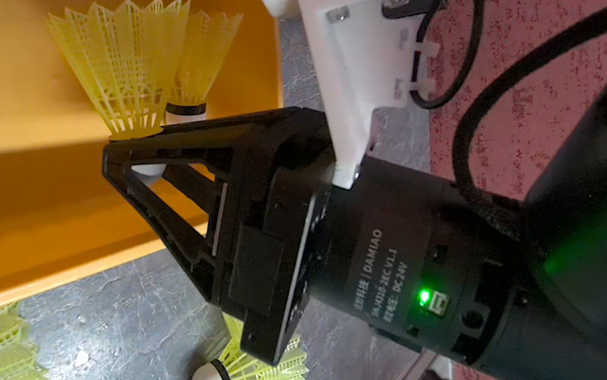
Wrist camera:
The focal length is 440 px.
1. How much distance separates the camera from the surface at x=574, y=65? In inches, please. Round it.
27 inches from the camera.
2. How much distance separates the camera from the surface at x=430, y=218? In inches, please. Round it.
6 inches from the camera.
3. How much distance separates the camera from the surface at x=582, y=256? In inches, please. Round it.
5 inches from the camera.
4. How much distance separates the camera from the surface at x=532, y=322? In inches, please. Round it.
6 inches from the camera.
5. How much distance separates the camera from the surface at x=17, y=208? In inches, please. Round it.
8 inches from the camera.
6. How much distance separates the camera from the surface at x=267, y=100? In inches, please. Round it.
11 inches from the camera.
